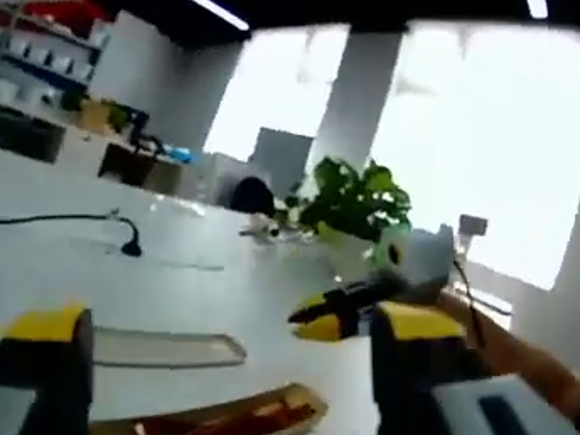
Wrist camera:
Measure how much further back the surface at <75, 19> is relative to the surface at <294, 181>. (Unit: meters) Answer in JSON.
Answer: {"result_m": 0.65}
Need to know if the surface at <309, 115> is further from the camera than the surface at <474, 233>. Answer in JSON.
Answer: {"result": true}
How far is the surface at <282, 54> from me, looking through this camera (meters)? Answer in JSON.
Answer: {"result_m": 3.70}
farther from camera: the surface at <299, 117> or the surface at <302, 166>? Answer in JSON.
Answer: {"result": "surface at <299, 117>"}
